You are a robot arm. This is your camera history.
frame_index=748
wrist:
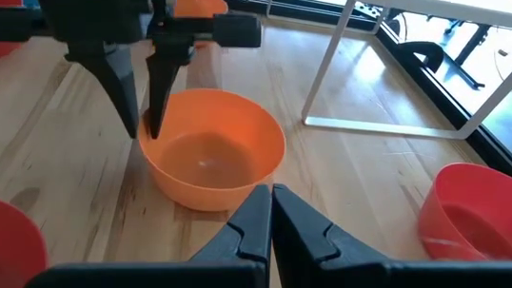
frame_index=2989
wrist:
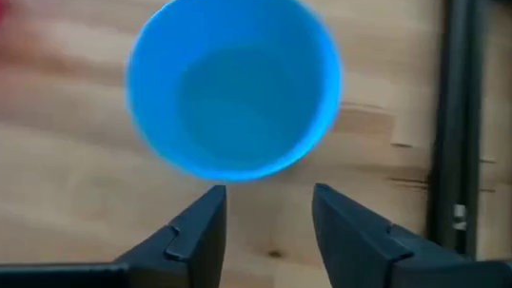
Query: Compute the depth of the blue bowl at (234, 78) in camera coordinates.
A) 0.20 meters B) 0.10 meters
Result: A
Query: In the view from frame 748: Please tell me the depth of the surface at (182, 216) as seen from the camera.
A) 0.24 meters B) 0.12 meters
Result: A
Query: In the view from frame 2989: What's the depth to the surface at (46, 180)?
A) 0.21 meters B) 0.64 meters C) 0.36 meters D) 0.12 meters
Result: A
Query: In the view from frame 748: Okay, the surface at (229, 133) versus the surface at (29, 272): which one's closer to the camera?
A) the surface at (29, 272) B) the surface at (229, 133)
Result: A
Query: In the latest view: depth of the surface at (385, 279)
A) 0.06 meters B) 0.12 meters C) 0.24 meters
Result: A
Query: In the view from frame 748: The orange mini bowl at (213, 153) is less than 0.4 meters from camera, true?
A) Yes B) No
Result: A
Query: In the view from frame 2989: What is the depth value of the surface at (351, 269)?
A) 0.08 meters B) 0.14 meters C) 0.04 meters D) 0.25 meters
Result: A
